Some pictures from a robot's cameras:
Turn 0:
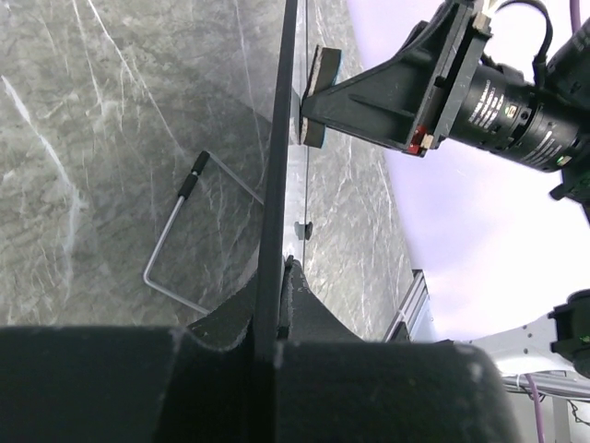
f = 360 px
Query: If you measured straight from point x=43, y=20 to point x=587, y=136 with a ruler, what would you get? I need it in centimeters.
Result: 41.0
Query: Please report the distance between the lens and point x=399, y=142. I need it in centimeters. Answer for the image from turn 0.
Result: 25.6
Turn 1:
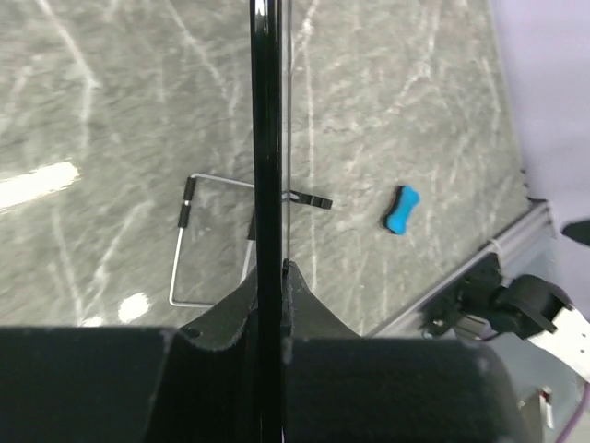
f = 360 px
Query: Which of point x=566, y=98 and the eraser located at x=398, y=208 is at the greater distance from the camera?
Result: point x=566, y=98
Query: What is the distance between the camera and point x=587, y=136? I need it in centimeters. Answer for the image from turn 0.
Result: 25.6
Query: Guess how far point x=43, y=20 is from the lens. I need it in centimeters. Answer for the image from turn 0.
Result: 27.0
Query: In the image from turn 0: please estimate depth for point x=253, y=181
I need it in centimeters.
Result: 44.4
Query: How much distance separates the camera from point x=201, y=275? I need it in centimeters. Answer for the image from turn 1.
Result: 42.1
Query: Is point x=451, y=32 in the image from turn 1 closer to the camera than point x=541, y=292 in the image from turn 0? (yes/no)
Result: yes
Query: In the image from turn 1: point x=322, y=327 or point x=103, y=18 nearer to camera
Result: point x=322, y=327
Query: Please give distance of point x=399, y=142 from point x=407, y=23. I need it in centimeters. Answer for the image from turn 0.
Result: 59.2
